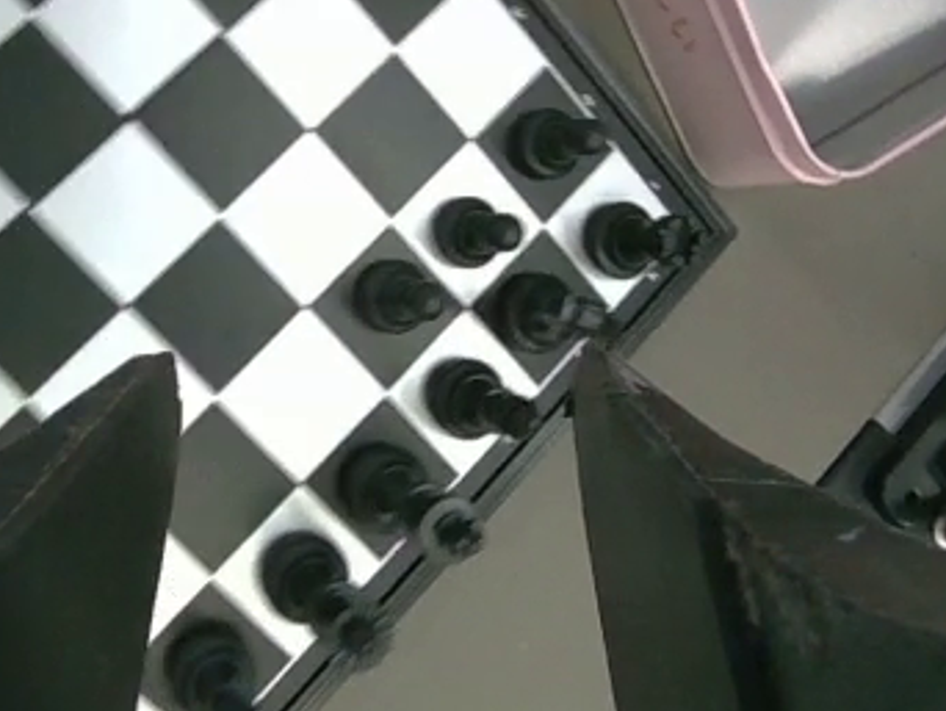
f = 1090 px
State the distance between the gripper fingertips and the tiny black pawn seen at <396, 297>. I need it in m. 0.157
